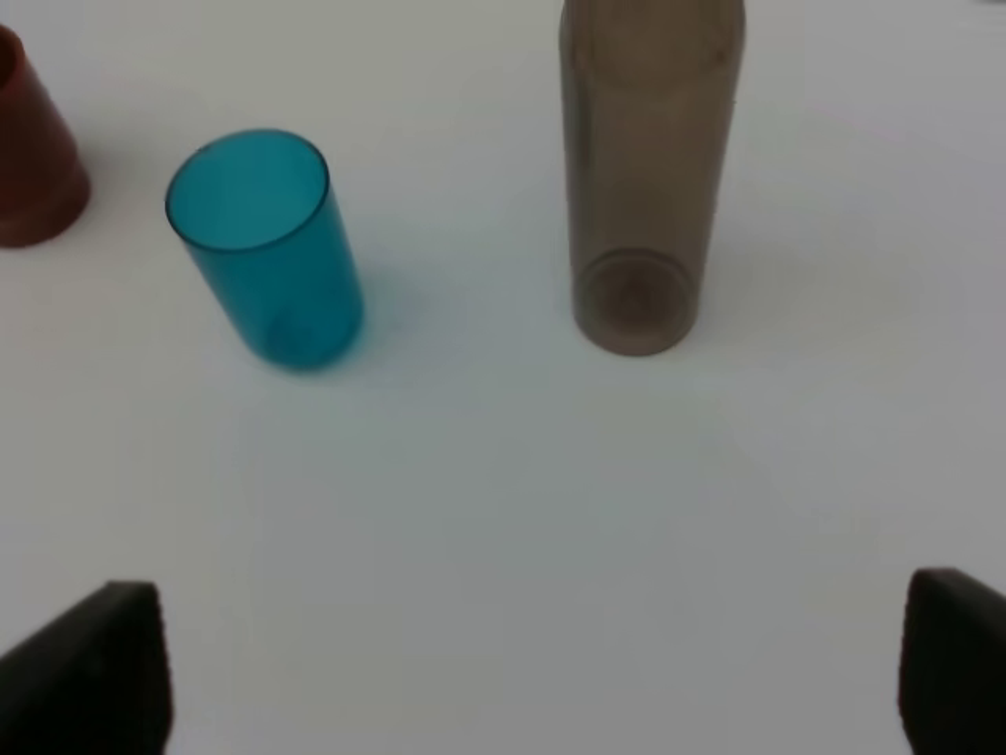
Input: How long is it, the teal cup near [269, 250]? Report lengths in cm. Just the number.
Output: 11.2
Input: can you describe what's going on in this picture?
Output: a few cup-like containers are standing on a plain, pale grey surface, including a see-through teal one, a tall brownish one and a dark red one that's partly cut off at the left. two dark gripper fingers poke in at the bottom corners. nothing is being held right now.
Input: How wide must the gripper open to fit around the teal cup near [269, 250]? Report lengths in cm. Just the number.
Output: 6.4
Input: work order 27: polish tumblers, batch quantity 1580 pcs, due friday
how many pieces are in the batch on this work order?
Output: 1580 pcs
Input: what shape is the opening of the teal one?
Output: it's round, though it looks like an oval from this angle.
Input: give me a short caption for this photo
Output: colored cups on a pale surface, seen from a gripper
